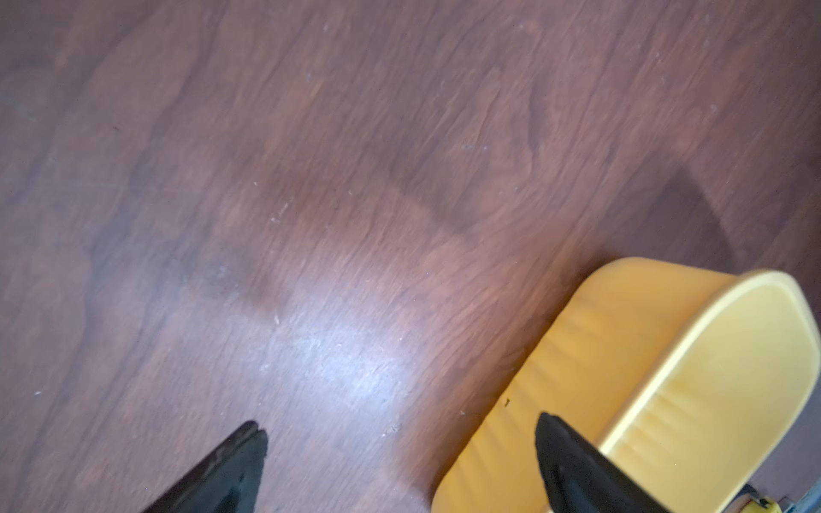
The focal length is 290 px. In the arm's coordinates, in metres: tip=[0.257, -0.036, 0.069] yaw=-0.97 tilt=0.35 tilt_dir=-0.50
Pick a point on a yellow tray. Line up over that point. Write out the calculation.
Yellow tray: at (674, 360)
Going straight down, the gripper lands at: (372, 332)
Offset right in the image ≈ 0.121 m
Offset up in the image ≈ -0.002 m
Image right, in the arm's axes = (cos(yaw), sin(yaw)) = (cos(-0.97), sin(-0.97)) = (0.565, -0.825)
Image up, in the arm's axes = (-sin(yaw), cos(yaw)) = (0.825, 0.565)
Move = offset right × image right + offset up × image up = 0.121 × (0.565, -0.825) + (-0.002) × (0.825, 0.565) = (0.067, -0.101) m
Goal = tip + move = (0.257, -0.036) + (0.067, -0.101) = (0.324, -0.137) m
Length of the move = √(0.067² + (-0.101)²) = 0.121 m
Lined up to begin with (within 0.02 m)? 0.121 ≥ 0.02, so no
